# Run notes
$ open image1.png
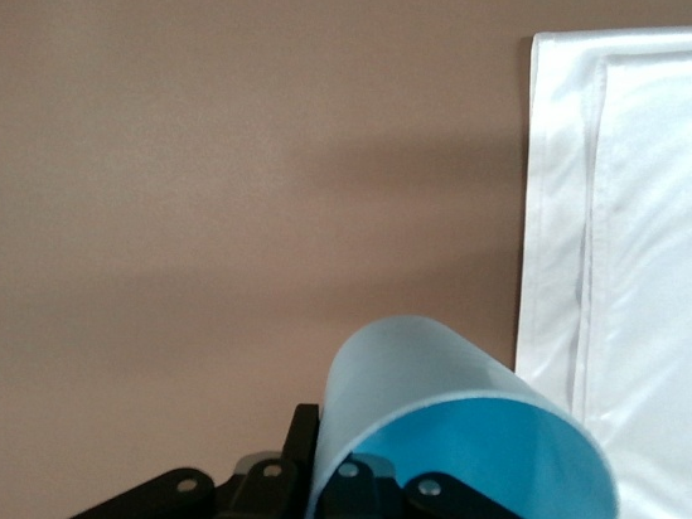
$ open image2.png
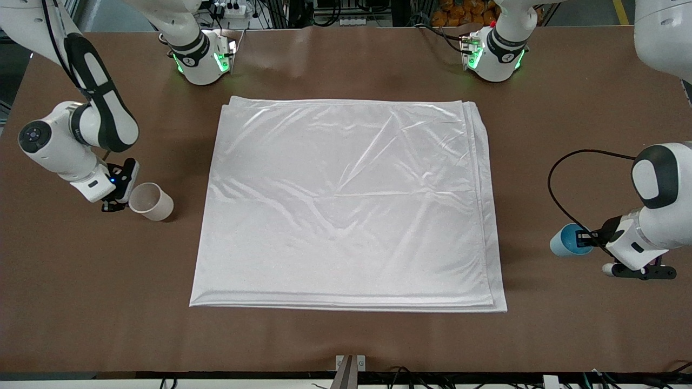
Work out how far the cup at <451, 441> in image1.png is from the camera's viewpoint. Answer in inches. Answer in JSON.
{"value_in": 8}
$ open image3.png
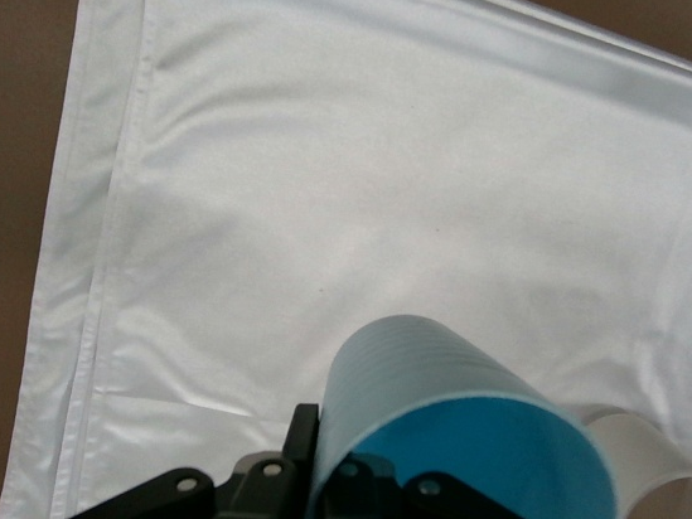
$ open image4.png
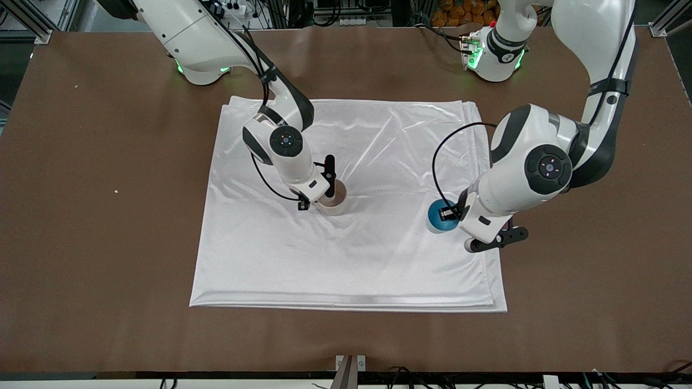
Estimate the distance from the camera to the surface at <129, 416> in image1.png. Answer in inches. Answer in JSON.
{"value_in": 14}
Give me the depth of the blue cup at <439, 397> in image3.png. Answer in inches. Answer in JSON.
{"value_in": 5}
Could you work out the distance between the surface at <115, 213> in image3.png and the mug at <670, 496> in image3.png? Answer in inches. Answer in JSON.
{"value_in": 20}
